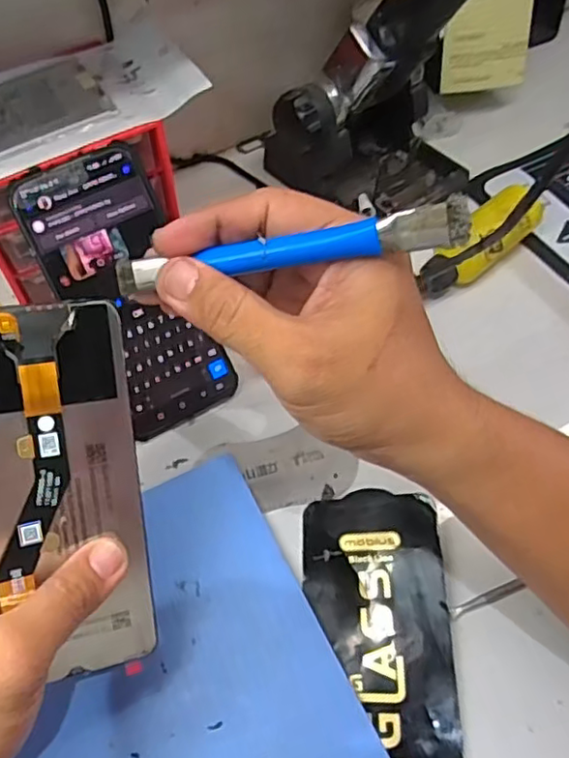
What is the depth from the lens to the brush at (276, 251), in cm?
24.2
